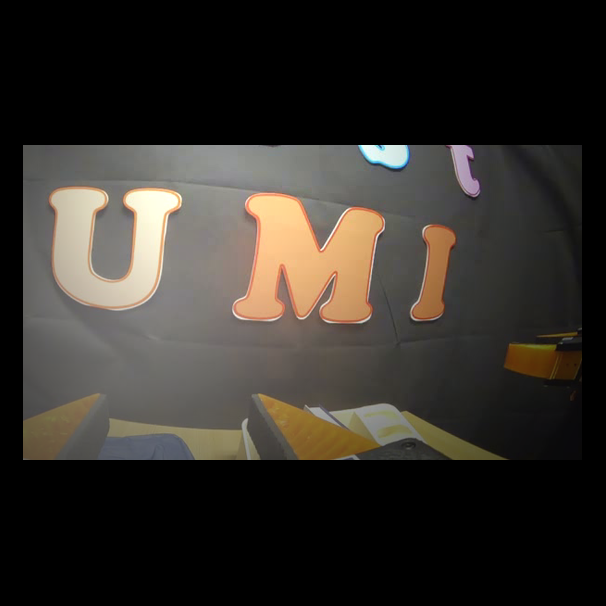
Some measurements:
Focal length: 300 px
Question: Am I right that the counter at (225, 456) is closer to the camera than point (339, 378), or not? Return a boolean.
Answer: true

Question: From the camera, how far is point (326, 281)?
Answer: 738 mm

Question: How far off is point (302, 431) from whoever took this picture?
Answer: 113 mm

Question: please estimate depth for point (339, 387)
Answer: 854 mm

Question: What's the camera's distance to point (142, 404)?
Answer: 694 mm

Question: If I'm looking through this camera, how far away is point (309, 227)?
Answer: 695 mm

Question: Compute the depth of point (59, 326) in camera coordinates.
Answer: 540 mm

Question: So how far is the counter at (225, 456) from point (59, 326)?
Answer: 570 mm

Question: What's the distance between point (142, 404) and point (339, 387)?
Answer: 559 mm

